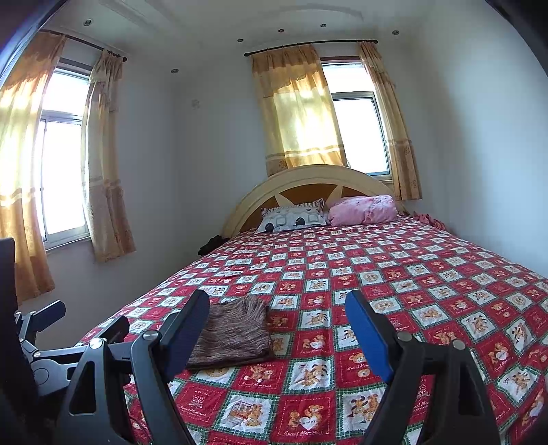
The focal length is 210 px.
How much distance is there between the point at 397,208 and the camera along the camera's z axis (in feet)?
5.94

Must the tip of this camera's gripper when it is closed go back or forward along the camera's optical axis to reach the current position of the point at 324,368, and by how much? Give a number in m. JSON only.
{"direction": "forward", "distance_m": 0.200}

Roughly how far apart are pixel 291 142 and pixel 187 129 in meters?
1.28

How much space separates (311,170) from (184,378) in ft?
6.34

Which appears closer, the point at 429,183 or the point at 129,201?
the point at 129,201

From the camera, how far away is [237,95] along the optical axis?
77.58 inches

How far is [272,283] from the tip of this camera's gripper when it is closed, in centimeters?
63.9

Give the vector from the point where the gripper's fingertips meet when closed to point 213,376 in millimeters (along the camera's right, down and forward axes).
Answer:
(-127, 244, 210)

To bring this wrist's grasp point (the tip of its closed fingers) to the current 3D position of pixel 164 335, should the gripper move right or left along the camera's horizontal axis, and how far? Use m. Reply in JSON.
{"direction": "left", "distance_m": 0.053}

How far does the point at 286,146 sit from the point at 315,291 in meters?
1.70

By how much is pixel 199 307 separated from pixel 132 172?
6.581 ft

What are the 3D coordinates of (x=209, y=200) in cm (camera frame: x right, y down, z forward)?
(-75.4, -39.9, 226.0)

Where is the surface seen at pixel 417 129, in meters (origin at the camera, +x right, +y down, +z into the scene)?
(1.492, -1.127, 1.648)

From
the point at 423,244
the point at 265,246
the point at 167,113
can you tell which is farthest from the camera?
the point at 167,113

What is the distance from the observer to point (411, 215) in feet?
5.86

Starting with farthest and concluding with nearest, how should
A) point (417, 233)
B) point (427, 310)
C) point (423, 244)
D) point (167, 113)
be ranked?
point (167, 113) > point (417, 233) > point (423, 244) > point (427, 310)

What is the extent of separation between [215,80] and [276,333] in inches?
105.48

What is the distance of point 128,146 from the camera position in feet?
4.79

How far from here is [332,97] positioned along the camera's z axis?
1.86 meters

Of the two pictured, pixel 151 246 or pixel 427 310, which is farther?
pixel 151 246

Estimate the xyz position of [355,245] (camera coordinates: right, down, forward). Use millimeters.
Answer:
(409, 50, 1044)

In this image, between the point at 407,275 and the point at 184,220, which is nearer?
the point at 407,275

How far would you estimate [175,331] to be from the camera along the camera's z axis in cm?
8.4

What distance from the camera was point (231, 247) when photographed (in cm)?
150.2

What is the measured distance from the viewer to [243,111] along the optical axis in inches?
78.93

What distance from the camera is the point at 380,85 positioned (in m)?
1.58

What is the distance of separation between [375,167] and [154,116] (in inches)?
96.66
